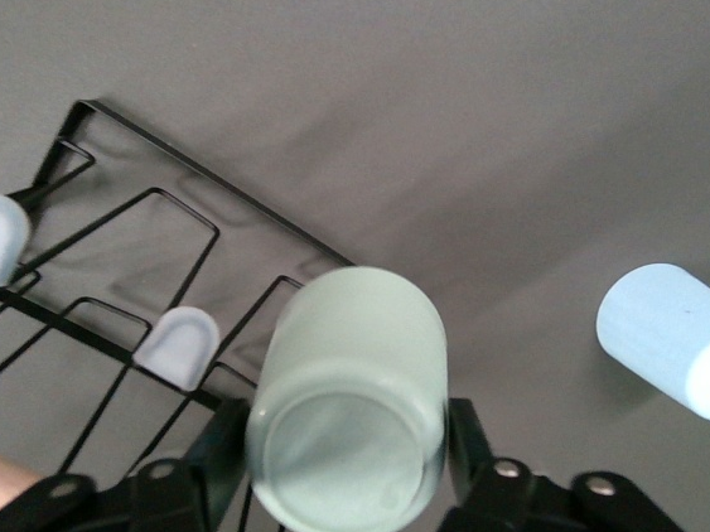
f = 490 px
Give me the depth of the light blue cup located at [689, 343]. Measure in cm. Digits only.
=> 25.9
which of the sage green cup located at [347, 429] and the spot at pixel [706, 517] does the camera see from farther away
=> spot at pixel [706, 517]
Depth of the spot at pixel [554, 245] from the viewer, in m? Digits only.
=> 0.312
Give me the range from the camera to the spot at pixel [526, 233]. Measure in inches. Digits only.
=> 12.1
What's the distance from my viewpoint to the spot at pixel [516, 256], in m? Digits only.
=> 0.313
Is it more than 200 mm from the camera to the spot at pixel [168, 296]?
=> yes
